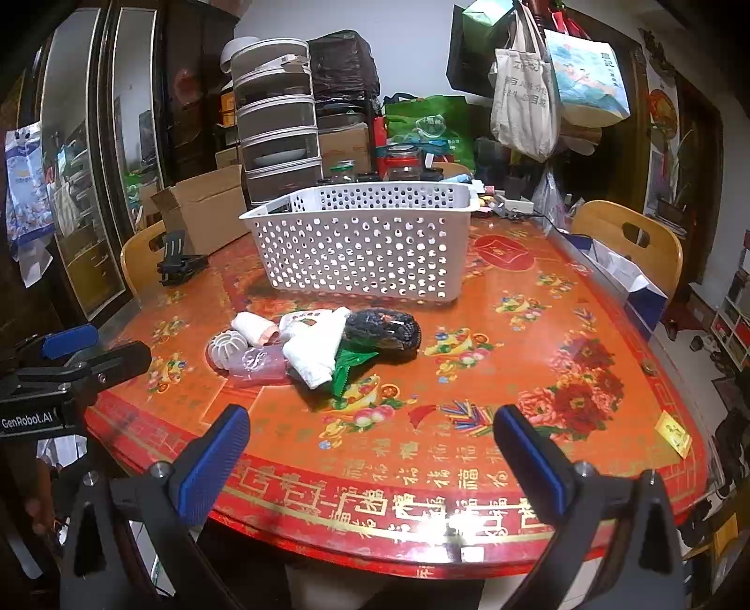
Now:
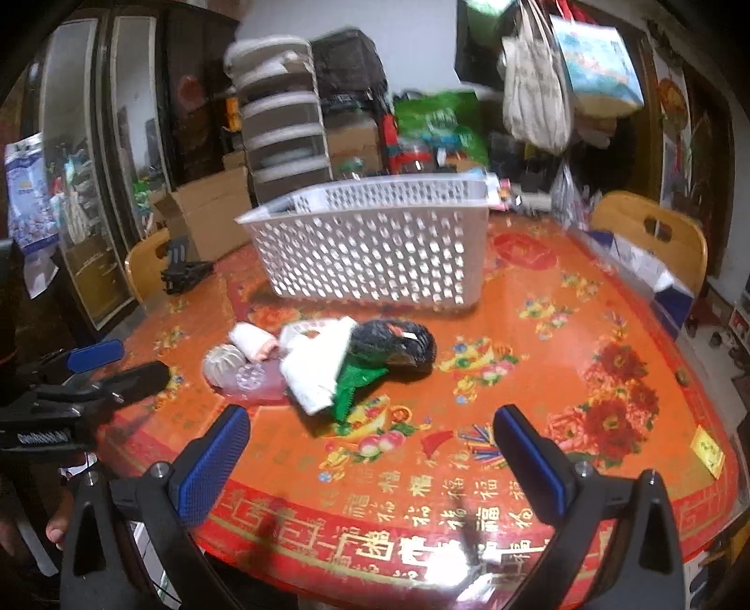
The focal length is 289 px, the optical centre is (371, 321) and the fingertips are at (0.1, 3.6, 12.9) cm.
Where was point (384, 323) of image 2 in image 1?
[375, 311]
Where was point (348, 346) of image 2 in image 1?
[344, 332]
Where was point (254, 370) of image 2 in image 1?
[258, 353]
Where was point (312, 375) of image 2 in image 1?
[313, 355]
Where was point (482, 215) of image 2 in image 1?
[464, 219]
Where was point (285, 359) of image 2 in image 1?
[286, 344]
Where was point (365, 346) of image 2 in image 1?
[359, 332]
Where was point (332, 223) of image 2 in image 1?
[328, 222]
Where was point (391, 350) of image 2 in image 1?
[381, 336]
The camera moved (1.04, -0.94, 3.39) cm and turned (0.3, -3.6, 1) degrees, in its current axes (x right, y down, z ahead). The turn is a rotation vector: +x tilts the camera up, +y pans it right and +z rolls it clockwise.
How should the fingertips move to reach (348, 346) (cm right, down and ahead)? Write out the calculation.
Match in image 1: (344, 332)
Lens distortion: small
Without the rotation = (344, 332) rotated by (-0.3, 3.6, -1) degrees = (362, 334)
Parallax in x = 362 − 348 = 14 px
Pixels from centre = 362 − 371 = -9 px
Depth = (focal length × move right − pixels from centre × move ahead) / parallax = (289 × 1.04 − (-9) × 3.39) / 14 = (300.56 − (-30.51)) / 14 = 331.07 / 14 = 23.6 cm
Right of the camera = (x − centre x) × depth / focal length = (348 − 371) × 23.6 / 289 = -1.9 cm
Down from the camera = (y − centre y) × depth / focal length = (346 − 321) × 23.6 / 289 = 2.0 cm
Offset = (right, down, depth) − fingertips = (-1.9, 2.0, 23.6) − (0.1, 3.6, 12.9) = (-2.0, -1.6, 10.7) cm
Would closing now pinch that exact spot? no
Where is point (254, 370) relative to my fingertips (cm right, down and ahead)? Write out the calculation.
Match in image 1: (258, 353)
Lens distortion: small
Without the rotation = (258, 353) rotated by (-0.3, 3.6, -1) degrees = (279, 356)
Parallax in x = 279 − 254 = 25 px
Pixels from centre = 279 − 371 = -92 px
Depth = (focal length × move right − pixels from centre × move ahead) / parallax = (289 × 1.04 − (-92) × 3.39) / 25 = (300.56 − (-311.88)) / 25 = 612.44 / 25 = 24.5 cm
Right of the camera ≈ -10.6 cm
Down from the camera ≈ 4.4 cm
Offset = (right, down, depth) − fingertips = (-10.6, 4.4, 24.5) − (0.1, 3.6, 12.9) = (-10.7, 0.8, 11.6) cm
Would closing now pinch that exact spot? no
